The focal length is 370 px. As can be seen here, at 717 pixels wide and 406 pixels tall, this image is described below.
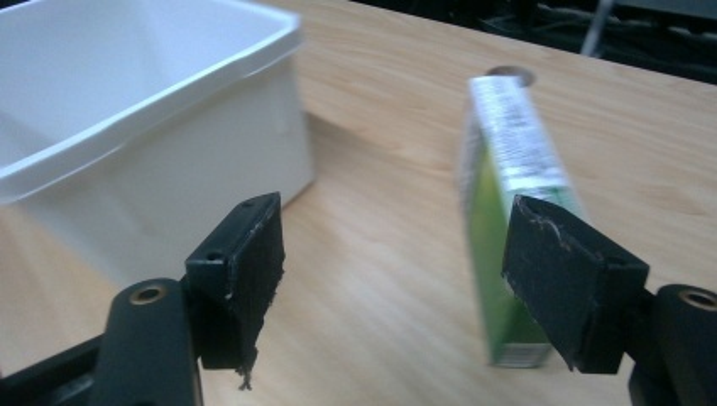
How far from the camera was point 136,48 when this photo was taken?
1.070ft

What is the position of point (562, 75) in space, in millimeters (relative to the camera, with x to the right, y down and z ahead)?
(217, -135, 388)

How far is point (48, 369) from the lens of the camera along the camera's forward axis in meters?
0.056

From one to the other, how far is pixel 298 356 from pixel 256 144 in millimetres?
130

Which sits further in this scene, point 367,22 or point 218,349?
point 367,22

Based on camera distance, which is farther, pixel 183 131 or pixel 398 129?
pixel 398 129

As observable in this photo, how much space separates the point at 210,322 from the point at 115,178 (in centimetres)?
13.8

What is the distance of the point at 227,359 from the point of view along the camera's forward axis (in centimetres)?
7.1

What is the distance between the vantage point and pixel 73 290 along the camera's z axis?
0.253m

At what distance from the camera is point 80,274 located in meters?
0.261

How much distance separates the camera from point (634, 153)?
0.299m

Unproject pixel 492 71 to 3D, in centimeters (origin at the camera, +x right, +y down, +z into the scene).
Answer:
(14.8, -14.4, 40.3)

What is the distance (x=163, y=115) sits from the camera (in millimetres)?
173

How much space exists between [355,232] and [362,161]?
78mm

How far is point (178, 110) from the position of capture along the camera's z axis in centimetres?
17.8

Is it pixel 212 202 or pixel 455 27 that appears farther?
pixel 455 27

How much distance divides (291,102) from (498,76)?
0.420ft
